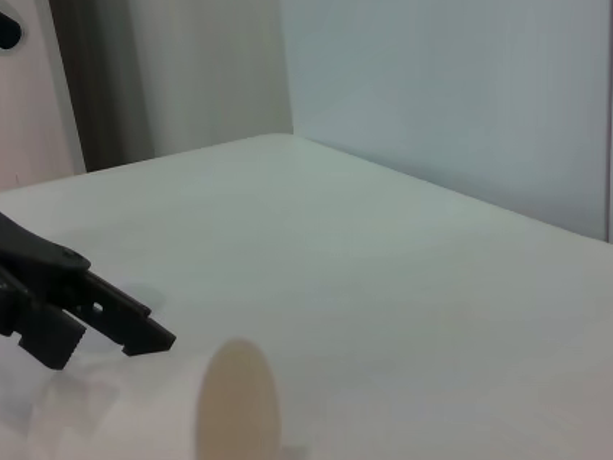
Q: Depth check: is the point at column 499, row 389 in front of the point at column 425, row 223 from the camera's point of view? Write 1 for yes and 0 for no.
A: 1
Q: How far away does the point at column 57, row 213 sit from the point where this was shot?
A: about 74.7 centimetres
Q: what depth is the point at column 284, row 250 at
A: about 61.7 centimetres
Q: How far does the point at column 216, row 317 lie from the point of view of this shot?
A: about 52.9 centimetres
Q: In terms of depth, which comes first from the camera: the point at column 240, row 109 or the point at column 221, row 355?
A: the point at column 221, row 355
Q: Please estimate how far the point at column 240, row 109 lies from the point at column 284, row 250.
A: about 74.7 centimetres
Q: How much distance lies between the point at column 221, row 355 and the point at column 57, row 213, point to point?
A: about 44.8 centimetres
